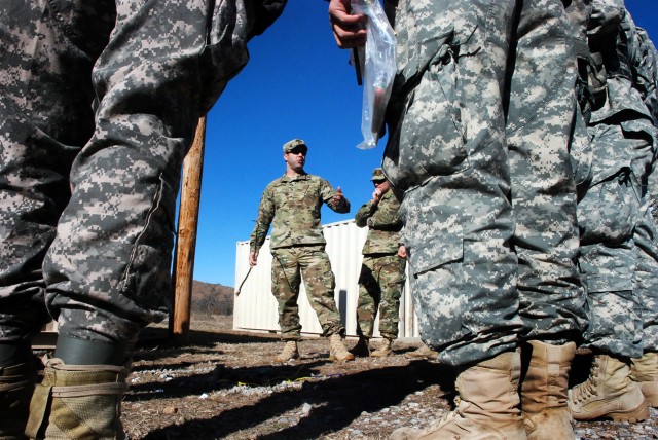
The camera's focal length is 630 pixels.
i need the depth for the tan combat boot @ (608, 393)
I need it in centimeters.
273.1 centimeters
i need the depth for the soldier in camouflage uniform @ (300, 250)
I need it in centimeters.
485.3 centimeters
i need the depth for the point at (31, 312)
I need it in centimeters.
219.2 centimeters
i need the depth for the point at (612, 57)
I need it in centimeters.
317.5 centimeters
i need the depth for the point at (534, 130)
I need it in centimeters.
244.4 centimeters
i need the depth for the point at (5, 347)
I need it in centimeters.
215.2 centimeters
